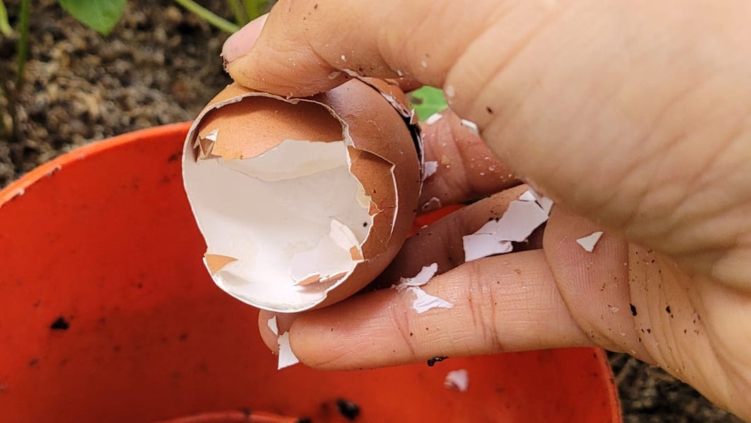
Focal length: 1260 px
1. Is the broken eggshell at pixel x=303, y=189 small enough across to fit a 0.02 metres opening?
No
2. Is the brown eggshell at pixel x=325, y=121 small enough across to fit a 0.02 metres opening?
No
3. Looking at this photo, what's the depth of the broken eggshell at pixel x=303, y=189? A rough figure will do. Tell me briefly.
Looking through the camera, the broken eggshell at pixel x=303, y=189 is about 25 centimetres away.
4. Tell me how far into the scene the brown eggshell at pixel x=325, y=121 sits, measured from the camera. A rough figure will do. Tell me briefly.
The brown eggshell at pixel x=325, y=121 is at a depth of 23 centimetres.
